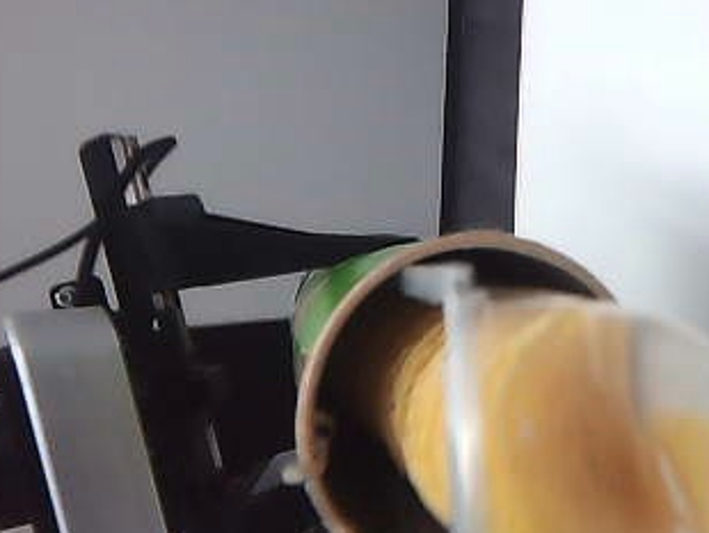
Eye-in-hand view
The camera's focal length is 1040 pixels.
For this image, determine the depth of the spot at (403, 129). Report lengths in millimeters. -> about 2858 mm
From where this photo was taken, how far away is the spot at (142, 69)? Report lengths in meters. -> about 2.609 m
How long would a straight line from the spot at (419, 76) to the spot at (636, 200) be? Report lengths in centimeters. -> about 245.4 cm
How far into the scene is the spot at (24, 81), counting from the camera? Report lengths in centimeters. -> about 253.0 cm
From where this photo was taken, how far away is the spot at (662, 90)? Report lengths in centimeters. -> about 41.9 cm
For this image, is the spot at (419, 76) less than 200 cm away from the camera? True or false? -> false
